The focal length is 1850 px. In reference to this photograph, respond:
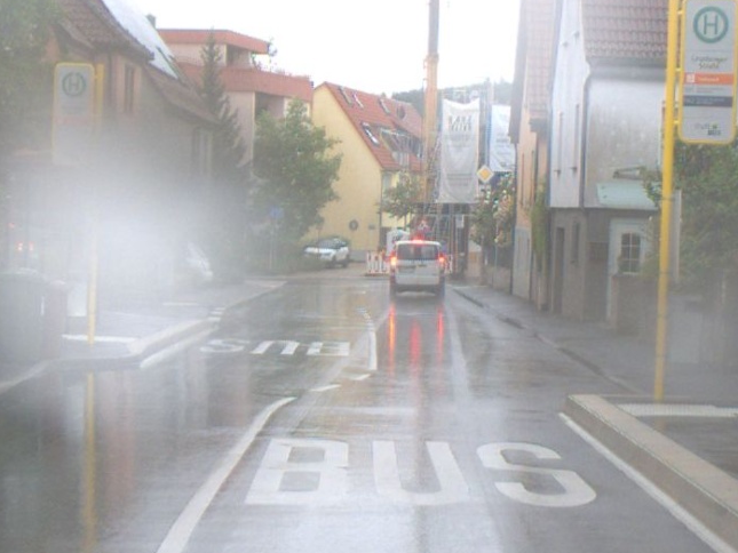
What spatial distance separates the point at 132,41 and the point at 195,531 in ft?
148

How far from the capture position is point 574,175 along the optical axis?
42085mm

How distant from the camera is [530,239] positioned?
5581 centimetres

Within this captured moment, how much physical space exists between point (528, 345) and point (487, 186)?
67.0 meters

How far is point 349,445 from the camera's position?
48.2ft

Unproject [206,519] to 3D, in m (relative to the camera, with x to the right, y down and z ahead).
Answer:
(-0.94, 1.34, 10.70)

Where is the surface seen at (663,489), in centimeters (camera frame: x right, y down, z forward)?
(133, 92, 837)

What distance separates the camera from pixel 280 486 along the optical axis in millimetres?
12086

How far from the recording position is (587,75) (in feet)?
132

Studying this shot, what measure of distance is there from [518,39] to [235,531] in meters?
49.8

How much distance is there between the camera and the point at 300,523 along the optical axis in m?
10.3

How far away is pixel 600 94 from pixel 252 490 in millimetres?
28365

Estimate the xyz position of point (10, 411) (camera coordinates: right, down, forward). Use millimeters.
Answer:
(-4338, 1570, 22386)

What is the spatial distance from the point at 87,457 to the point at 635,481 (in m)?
17.7

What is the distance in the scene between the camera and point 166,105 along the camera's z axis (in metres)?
64.4

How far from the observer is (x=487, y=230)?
76.2 m

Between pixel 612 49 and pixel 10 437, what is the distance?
2038 centimetres

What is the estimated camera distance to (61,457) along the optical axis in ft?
75.2
